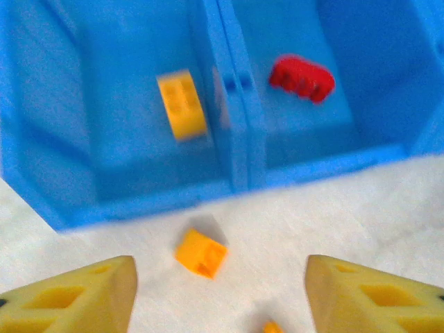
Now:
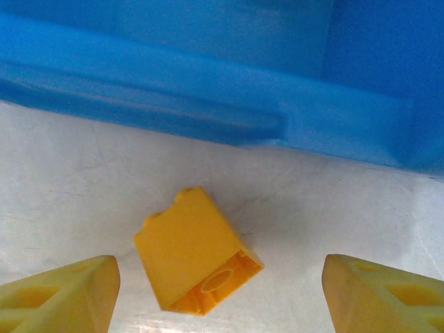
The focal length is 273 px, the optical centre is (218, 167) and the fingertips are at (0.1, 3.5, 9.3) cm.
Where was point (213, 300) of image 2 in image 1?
[212, 270]
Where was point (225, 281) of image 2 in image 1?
[213, 259]
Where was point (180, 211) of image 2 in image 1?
[189, 238]
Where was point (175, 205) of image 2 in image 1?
[187, 236]
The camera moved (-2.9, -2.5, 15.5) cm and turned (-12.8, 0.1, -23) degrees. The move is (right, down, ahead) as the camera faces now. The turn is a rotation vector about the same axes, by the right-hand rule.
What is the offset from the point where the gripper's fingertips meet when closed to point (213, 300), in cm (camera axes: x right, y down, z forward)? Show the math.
Match in image 1: (212, 270)
Lens distortion: small
Corrected for the turn = (212, 270) rotated by (12.8, -0.1, 23) degrees = (186, 196)
Parallax in y = 196 - 300 = -104 px
Pixels from centre = 196 - 167 = 29 px
Depth = (focal length * move down - pixels from centre * move ahead) / parallax = (273 * (-2.5) - 29 * 15.5) / (-104) = (-682.5 - 449.5) / (-104) = -1132 / (-104) = 10.9 cm
Right of the camera = (x - centre x) * depth / focal length = (213 - 218) * 10.9 / 273 = -0.2 cm
Down from the camera = (y - centre y) * depth / focal length = (300 - 167) * 10.9 / 273 = 5.3 cm
Offset = (right, down, depth) - fingertips = (-0.2, 5.3, 10.9) - (0.1, 3.5, 9.3) = (-0.3, 1.8, 1.6) cm
Is that point where the fingertips would close? no
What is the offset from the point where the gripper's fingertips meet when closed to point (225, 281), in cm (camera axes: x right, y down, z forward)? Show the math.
Match in image 1: (213, 259)
Lens distortion: small
Corrected for the turn = (213, 259) rotated by (12.8, -0.1, 23) degrees = (191, 188)
Parallax in y = 188 - 281 = -93 px
Pixels from centre = 188 - 167 = 21 px
Depth = (focal length * move down - pixels from centre * move ahead) / parallax = (273 * (-2.5) - 21 * 15.5) / (-93) = (-682.5 - 325.5) / (-93) = -1008 / (-93) = 10.8 cm
Right of the camera = (x - centre x) * depth / focal length = (225 - 218) * 10.8 / 273 = 0.3 cm
Down from the camera = (y - centre y) * depth / focal length = (281 - 167) * 10.8 / 273 = 4.5 cm
Offset = (right, down, depth) - fingertips = (0.3, 4.5, 10.8) - (0.1, 3.5, 9.3) = (0.2, 1.0, 1.5) cm
Is that point where the fingertips would close? maybe
